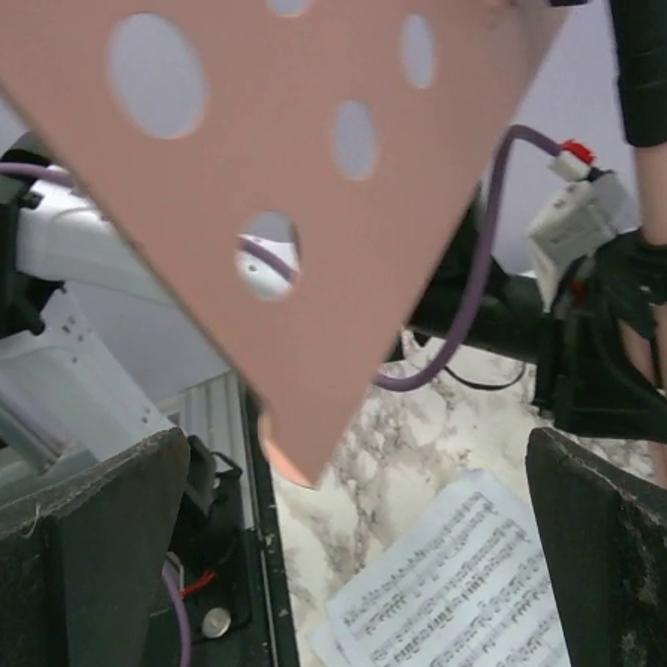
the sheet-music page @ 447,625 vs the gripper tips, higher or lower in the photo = Lower.
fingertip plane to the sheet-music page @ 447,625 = 7 centimetres.
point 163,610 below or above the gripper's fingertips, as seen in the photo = Below.
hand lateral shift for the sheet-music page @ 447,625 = Right by 7 centimetres.
